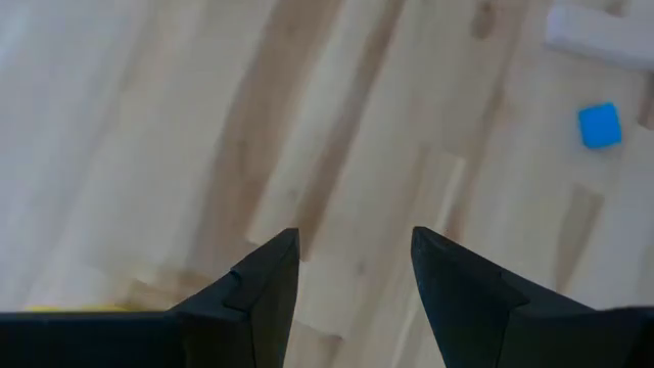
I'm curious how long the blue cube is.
about 3.3 cm
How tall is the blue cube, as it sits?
about 2.0 cm
